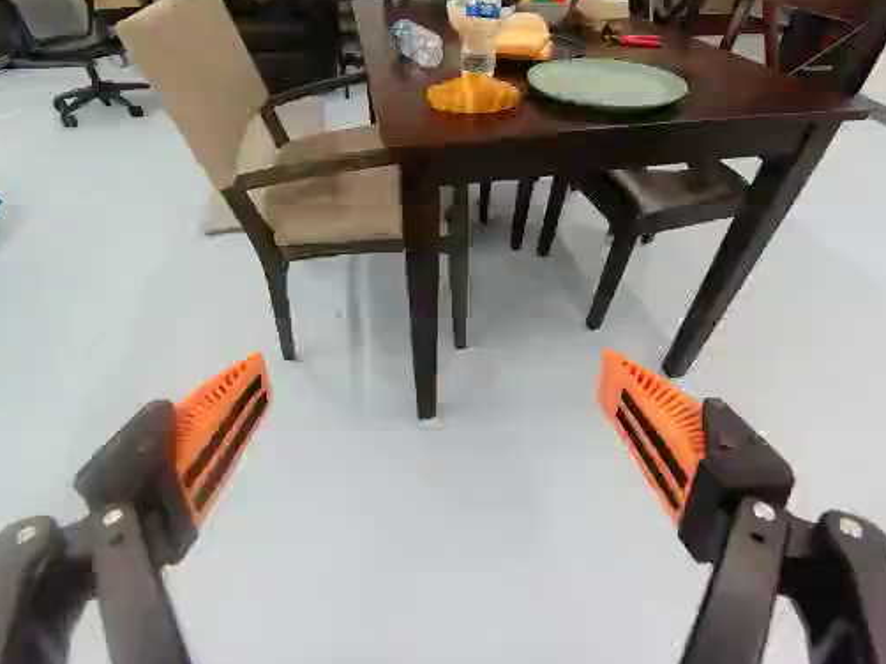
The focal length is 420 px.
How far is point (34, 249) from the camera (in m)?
1.542
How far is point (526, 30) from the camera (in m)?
0.880
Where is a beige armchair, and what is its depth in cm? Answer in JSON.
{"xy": [323, 200], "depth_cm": 94.1}
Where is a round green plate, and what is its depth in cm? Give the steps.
Pixel: (599, 83)
Edges: (528, 73), (684, 95)
Span in the image = sqrt((684 - 528)^2 + (95 - 73)^2) = 158 px
Real span: about 25.2 cm
Depth = focal length * real span / span in the image = 420 * 25.2 / 158 = 67.0 cm
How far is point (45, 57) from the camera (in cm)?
225.3
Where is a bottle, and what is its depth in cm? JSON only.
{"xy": [413, 41], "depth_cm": 79.4}
